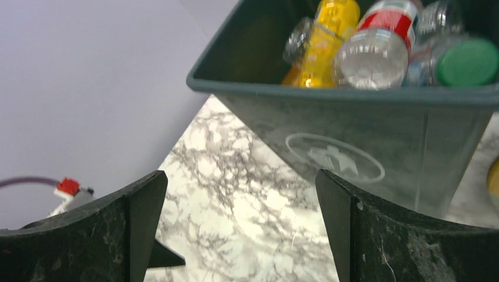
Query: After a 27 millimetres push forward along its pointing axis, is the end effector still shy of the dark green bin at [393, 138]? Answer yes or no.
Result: Yes
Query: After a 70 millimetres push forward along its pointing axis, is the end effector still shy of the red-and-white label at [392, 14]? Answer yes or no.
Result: Yes
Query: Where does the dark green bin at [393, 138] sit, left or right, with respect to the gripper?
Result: Right
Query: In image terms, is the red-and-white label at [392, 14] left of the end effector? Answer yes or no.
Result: No
